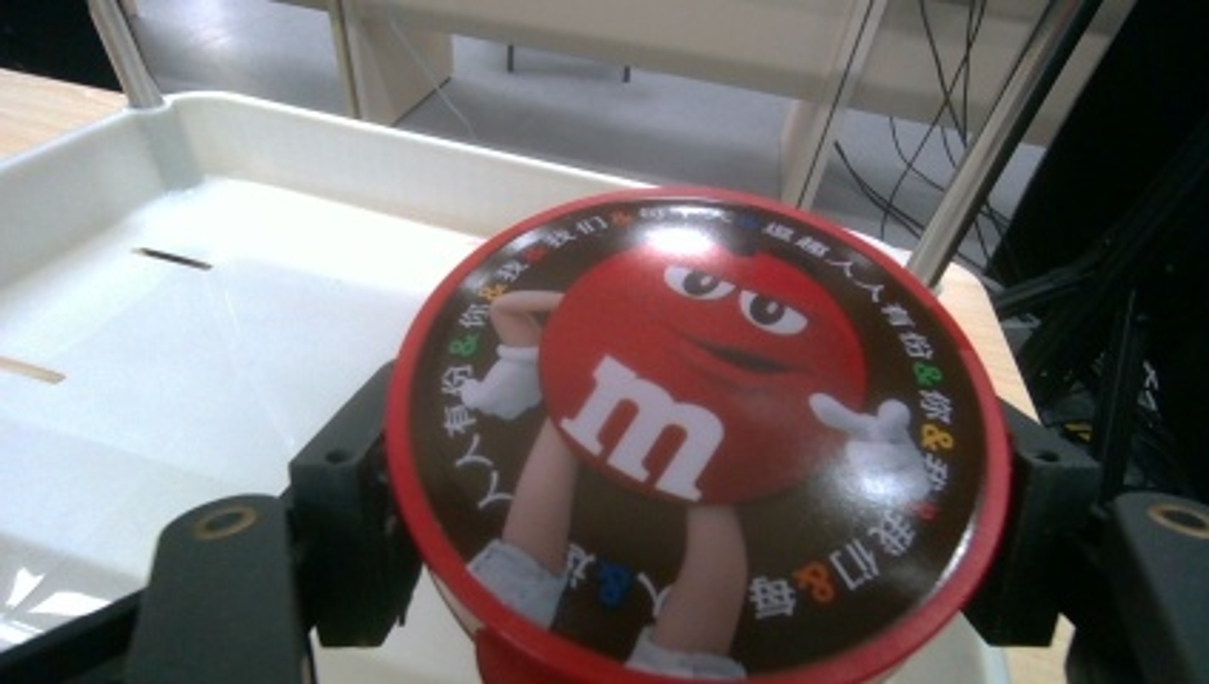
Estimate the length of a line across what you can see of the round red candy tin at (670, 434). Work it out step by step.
True size ≈ 7.0 cm
Edges: (389, 434), (1005, 434)
Size in pixels = 1005 − 389 = 616 px
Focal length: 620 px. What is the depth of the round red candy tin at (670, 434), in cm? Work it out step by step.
Distance from the camera = focal length × true size / size in pixels = 620 × 7.0 / 616 = 7.0 cm
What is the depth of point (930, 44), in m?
1.22
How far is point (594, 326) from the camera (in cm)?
8.0
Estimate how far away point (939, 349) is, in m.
0.08
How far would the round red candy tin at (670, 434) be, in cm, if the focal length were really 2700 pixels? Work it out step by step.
Distance from the camera = focal length × true size / size in pixels = 2700 × 7.0 / 616 = 30.7 cm
